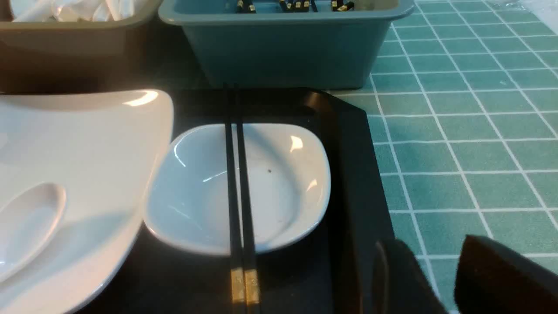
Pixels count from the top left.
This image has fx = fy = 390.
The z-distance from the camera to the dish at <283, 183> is 31.8 cm.
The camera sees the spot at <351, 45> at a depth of 37.3 cm.
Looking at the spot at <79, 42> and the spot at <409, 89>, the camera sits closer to the spot at <79, 42>.
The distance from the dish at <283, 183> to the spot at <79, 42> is 23.3 cm.
